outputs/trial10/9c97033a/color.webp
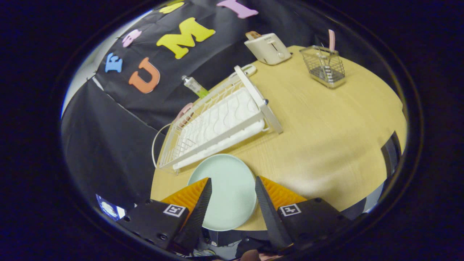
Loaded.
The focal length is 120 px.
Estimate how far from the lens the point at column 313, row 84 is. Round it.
0.23 m
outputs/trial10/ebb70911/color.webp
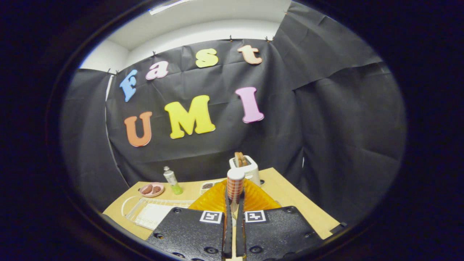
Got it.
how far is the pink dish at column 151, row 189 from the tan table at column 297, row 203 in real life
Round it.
0.85 m
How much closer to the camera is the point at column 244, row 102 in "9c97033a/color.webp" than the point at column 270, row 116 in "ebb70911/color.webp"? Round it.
0.49 m
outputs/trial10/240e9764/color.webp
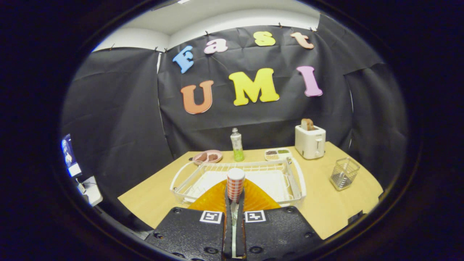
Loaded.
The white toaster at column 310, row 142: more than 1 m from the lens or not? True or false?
false
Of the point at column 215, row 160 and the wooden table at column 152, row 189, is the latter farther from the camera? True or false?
false
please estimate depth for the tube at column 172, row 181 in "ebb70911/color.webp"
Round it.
0.53 m
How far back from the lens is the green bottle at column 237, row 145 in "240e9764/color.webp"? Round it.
0.65 m
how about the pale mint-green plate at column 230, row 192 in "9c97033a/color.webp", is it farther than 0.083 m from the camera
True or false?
true
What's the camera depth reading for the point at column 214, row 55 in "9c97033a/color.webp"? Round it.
0.56 m
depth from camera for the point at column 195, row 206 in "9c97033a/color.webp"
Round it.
0.07 m
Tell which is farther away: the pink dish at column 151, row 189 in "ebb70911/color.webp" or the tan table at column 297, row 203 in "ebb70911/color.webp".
the pink dish
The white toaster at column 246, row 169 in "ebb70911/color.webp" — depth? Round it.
0.52 m
